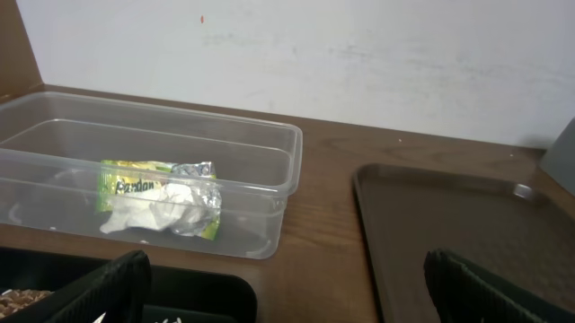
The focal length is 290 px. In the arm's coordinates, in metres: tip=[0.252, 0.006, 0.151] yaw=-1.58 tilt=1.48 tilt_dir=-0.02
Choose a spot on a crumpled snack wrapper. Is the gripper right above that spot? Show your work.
Crumpled snack wrapper: pixel (162, 197)
Where the gripper would land: below the image
Offset right in the image ≈ -0.097 m
Offset up in the image ≈ 0.134 m
Image right, in the arm's axes = (cos(yaw), sin(yaw)) = (cos(-1.58), sin(-1.58)) = (-0.009, -1.000)
Image up, in the arm's axes = (-sin(yaw), cos(yaw)) = (1.000, -0.009)
Move = offset right × image right + offset up × image up = -0.097 × (-0.009, -1.000) + 0.134 × (1.000, -0.009) = (0.135, 0.096) m
Target = tip + move = (0.252, 0.006) + (0.135, 0.096) = (0.387, 0.102) m
Distance to move = √(0.135² + 0.096²) = 0.166 m
Lined up (within 0.02 m)? 0.166 ≥ 0.02, so no
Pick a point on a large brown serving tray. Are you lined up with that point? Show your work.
Large brown serving tray: pixel (467, 223)
Where the gripper would land: below the image
Offset right in the image ≈ 0.258 m
Offset up in the image ≈ 0.217 m
Image right, in the arm's axes = (cos(yaw), sin(yaw)) = (cos(-1.58), sin(-1.58)) = (-0.009, -1.000)
Image up, in the arm's axes = (-sin(yaw), cos(yaw)) = (1.000, -0.009)
Move = offset right × image right + offset up × image up = 0.258 × (-0.009, -1.000) + 0.217 × (1.000, -0.009) = (0.215, -0.260) m
Target = tip + move = (0.252, 0.006) + (0.215, -0.260) = (0.467, -0.254) m
Distance to move = √(0.215² + (-0.260)²) = 0.337 m
Lined up (within 0.02 m)? 0.337 ≥ 0.02, so no
